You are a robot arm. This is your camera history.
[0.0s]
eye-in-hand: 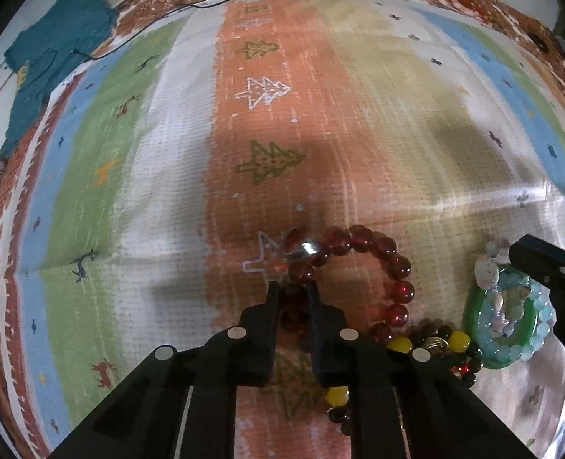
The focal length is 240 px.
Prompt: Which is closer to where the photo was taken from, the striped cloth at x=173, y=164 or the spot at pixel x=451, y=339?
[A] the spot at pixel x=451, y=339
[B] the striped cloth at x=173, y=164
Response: [A]

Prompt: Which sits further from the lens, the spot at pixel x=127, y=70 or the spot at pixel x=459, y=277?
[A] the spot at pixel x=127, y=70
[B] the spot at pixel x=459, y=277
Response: [A]

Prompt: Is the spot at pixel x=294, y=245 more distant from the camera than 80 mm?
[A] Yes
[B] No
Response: [A]

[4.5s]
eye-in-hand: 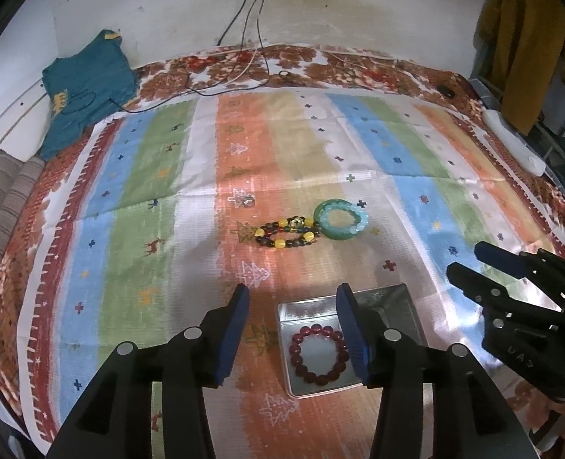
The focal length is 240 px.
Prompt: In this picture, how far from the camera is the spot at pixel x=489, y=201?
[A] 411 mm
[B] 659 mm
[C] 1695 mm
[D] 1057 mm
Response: [A]

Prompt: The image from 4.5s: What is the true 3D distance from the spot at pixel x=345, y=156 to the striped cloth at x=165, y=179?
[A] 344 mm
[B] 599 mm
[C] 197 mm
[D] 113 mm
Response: [A]

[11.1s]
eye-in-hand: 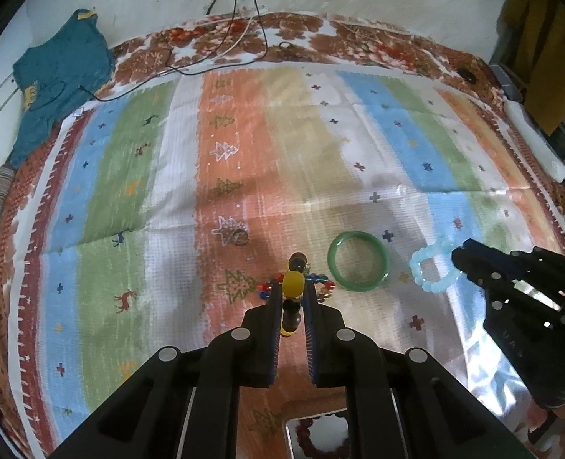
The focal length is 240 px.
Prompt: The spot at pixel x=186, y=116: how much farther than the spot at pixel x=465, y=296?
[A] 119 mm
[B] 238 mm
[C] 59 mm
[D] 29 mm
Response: [A]

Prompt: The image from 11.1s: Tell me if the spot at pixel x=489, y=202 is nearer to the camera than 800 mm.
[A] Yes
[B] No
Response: [A]

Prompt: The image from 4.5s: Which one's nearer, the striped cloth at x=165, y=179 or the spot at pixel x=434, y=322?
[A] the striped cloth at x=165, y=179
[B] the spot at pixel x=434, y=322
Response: [B]

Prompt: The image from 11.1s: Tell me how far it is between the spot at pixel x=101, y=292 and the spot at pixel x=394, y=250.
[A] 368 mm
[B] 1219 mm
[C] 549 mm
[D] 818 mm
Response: [A]

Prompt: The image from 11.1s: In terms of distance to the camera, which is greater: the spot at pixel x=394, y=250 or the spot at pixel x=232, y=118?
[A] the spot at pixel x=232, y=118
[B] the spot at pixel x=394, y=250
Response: [A]

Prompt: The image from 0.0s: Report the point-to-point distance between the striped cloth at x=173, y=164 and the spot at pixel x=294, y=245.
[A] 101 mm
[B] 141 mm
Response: [A]

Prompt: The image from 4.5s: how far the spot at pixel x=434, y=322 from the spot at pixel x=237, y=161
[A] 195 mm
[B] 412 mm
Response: [B]

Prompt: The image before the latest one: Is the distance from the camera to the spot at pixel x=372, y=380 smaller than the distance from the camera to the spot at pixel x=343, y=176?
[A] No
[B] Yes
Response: [B]

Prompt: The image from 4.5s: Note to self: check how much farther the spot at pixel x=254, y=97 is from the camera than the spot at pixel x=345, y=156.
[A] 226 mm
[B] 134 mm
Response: [B]

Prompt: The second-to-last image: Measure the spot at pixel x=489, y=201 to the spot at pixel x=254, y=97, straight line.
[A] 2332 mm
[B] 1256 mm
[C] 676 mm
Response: [C]

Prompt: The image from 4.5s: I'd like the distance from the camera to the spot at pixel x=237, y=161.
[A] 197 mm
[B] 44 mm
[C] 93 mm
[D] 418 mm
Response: [D]

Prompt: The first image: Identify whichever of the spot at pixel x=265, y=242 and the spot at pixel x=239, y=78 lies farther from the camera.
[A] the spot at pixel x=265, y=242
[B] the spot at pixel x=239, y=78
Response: [B]

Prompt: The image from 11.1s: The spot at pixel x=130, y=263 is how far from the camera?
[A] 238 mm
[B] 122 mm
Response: [A]

